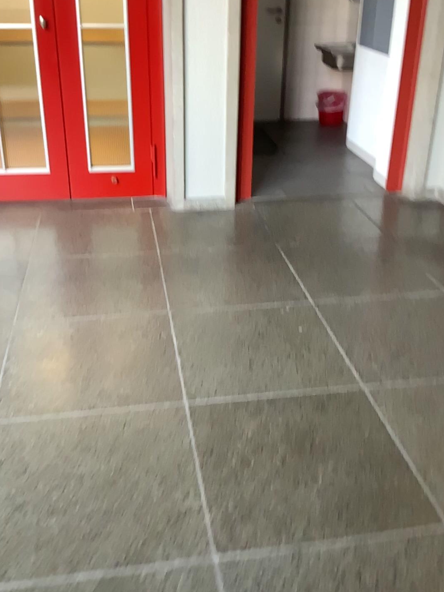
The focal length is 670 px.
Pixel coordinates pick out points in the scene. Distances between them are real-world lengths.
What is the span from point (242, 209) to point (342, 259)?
930 mm

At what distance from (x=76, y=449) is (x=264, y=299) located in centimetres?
127

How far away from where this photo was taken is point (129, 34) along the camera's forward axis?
396 centimetres

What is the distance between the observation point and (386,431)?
2324 millimetres

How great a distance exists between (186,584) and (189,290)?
1.67m

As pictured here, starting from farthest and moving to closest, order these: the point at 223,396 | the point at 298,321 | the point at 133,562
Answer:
the point at 298,321, the point at 223,396, the point at 133,562

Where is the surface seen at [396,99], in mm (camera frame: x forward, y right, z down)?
(4368, 1155, -1304)

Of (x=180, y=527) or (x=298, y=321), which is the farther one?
(x=298, y=321)

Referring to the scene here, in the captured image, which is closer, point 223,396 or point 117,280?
point 223,396

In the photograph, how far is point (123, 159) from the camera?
477 centimetres

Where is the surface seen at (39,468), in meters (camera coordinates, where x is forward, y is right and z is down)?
(2.14, -0.57, 0.54)

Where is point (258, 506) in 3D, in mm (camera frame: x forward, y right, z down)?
(2005, 108, 621)

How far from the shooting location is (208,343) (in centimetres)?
281

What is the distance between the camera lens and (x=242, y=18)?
3.91 meters

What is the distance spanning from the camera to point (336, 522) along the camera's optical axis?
77.1 inches

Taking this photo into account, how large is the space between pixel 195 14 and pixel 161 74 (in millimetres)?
457

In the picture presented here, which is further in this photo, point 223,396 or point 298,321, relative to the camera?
point 298,321

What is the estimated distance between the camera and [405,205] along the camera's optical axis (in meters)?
4.38

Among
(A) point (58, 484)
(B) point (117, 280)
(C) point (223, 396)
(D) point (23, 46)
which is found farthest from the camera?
(D) point (23, 46)

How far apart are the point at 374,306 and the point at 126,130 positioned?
2189 millimetres

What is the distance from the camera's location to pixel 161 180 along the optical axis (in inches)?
173

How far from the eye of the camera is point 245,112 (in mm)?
4216

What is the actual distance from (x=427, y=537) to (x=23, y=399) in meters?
1.44
